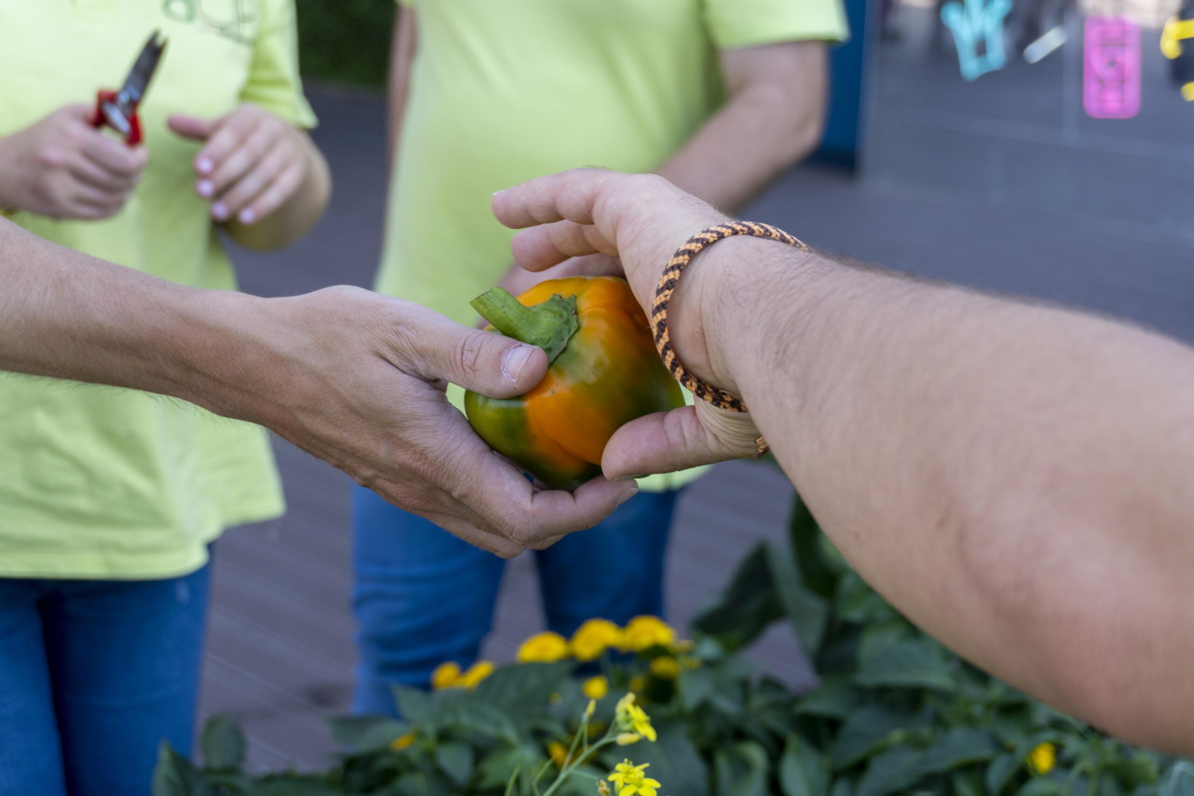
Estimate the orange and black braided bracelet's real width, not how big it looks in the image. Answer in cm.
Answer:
6.2
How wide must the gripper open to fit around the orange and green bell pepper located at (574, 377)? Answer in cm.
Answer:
8.7
